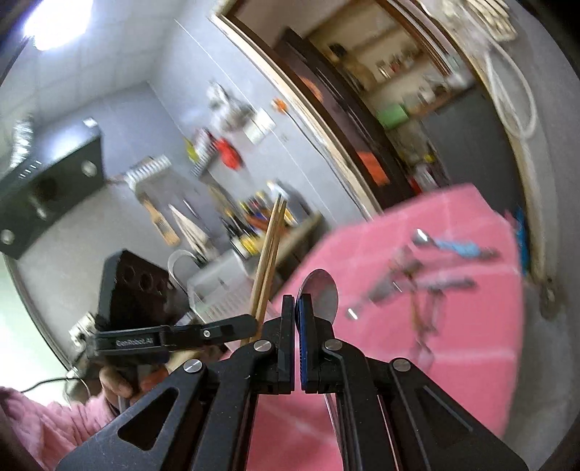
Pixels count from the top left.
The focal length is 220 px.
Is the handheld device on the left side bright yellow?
No, it's black.
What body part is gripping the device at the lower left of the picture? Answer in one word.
Hand
please estimate depth for point column 148, row 320
20.1 cm
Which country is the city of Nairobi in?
Kenya
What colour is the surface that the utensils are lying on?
The surface is pink.
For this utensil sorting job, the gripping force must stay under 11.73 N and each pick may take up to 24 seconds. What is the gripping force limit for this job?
The gripping force must stay under 11.73 N.
